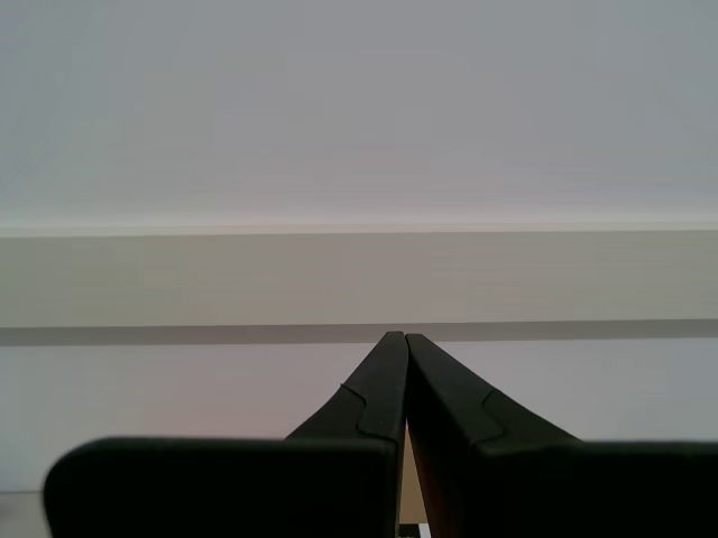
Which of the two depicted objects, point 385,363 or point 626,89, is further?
point 626,89

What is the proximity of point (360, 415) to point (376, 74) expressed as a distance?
0.400m

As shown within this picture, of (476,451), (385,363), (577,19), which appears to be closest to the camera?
(476,451)

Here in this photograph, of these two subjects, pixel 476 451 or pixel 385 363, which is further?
pixel 385 363

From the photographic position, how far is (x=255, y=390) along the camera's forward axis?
1.618ft

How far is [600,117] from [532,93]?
0.070 metres

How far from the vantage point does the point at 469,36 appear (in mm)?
397

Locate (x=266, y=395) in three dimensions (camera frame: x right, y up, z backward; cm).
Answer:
(-11.4, -14.1, -49.7)

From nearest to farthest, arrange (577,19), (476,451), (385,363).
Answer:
(476,451)
(385,363)
(577,19)

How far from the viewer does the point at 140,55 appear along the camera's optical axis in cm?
40.4

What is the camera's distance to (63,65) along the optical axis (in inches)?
16.05

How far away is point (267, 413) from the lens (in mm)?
505

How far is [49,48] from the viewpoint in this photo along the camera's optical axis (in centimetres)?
40.4

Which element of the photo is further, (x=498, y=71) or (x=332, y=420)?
(x=498, y=71)

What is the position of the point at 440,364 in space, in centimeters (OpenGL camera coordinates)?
(1.4, -1.8, -8.4)

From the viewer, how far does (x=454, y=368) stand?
0.271 ft

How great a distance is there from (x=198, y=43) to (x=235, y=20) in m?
0.040

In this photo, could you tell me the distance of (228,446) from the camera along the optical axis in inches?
1.34

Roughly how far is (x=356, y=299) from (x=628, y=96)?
1.096ft

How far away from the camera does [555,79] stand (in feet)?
1.296

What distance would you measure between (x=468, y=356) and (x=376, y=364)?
43.3 cm

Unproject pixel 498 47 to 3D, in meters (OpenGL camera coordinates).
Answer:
(0.122, 0.206, -0.396)
